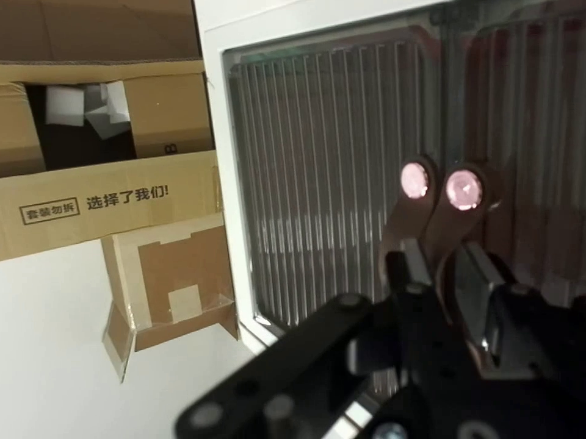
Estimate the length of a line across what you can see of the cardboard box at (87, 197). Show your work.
Actual span ≈ 17.0 cm
Edges: (82, 168), (94, 238)
Apparent span = √((94 - 82)² + (238 - 168)²) = 71 px
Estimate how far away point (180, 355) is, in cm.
152.3
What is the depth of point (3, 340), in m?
1.207
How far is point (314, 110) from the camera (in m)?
0.252
